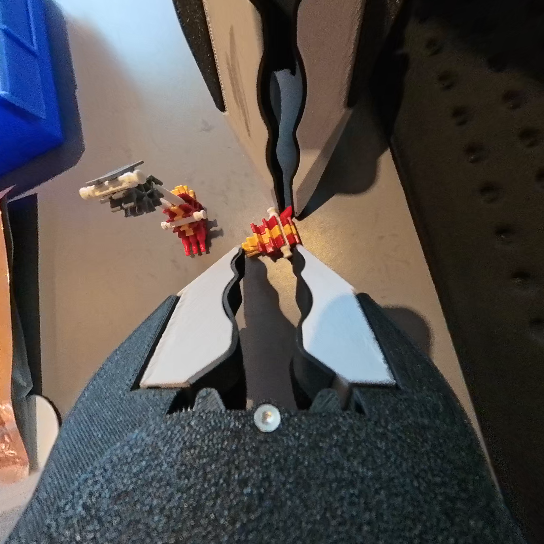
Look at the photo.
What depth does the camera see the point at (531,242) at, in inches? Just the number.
4.2

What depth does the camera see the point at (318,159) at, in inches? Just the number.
4.7

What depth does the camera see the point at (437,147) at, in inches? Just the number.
4.7

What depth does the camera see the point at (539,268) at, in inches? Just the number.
4.1

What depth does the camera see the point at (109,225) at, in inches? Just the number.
7.6

